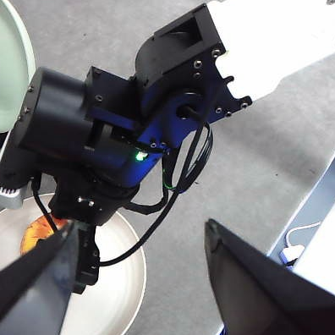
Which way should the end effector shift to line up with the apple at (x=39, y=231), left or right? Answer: Going by the photo, left.
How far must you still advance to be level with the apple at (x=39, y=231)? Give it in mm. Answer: Something like 262mm.
